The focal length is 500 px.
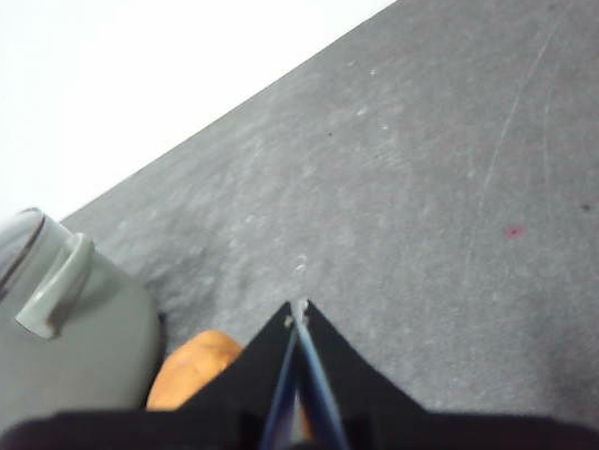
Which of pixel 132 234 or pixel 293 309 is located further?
pixel 132 234

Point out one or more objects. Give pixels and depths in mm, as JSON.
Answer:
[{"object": "pot", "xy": [34, 362], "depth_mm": 303}, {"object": "potato", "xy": [190, 367], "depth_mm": 256}]

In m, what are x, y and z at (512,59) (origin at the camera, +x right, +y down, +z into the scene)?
(0.172, -0.134, 0.406)

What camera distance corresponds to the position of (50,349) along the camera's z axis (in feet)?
1.019

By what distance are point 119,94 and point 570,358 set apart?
2.616 ft

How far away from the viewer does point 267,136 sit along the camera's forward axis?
62.5 cm

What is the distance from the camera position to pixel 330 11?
72.1 centimetres

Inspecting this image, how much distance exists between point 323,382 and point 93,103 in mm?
871

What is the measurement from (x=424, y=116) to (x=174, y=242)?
309 millimetres

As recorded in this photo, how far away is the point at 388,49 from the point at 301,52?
210mm

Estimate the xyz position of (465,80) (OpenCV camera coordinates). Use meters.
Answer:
(0.142, -0.124, 0.427)

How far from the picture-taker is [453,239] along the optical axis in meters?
0.302

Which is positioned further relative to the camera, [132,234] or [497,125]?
[132,234]

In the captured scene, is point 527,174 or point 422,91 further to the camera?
point 422,91

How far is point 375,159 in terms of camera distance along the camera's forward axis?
425 mm

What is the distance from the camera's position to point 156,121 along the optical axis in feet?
2.818

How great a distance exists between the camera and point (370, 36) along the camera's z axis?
0.657m

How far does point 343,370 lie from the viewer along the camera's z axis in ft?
0.300
